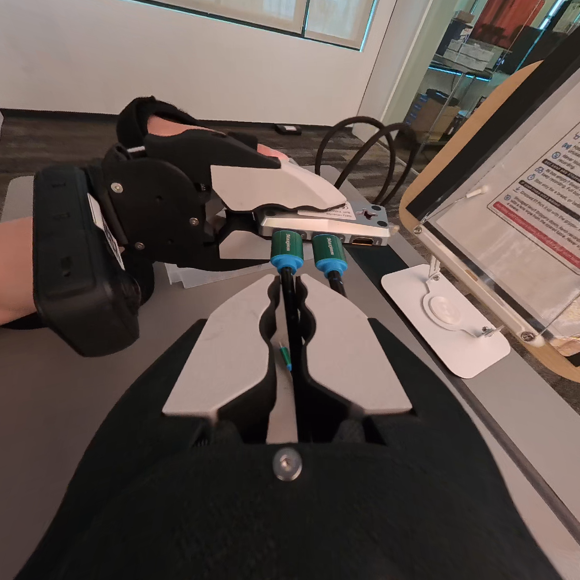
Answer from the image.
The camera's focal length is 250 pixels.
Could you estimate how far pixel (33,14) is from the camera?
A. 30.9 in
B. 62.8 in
B. 62.8 in

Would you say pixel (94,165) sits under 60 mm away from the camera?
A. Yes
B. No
B. No

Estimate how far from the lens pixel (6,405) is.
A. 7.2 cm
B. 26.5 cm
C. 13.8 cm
B. 26.5 cm

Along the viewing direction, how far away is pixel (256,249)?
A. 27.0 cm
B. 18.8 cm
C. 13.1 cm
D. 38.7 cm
B. 18.8 cm

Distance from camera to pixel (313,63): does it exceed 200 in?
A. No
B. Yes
A. No

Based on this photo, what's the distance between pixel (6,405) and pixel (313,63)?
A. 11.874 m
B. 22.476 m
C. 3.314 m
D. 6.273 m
C. 3.314 m

